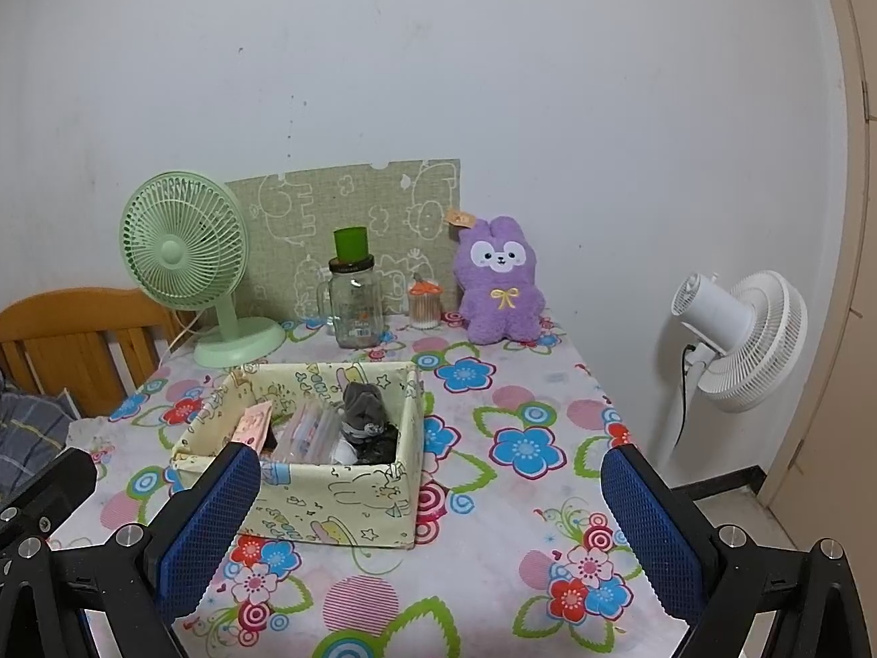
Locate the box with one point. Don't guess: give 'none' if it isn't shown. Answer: (333, 514)
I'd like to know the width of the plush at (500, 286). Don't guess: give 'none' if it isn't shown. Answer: Probably around 12.3 cm.
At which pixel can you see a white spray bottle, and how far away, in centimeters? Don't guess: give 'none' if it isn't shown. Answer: none
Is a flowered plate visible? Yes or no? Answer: no
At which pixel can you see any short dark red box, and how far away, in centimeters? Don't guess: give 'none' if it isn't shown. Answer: none
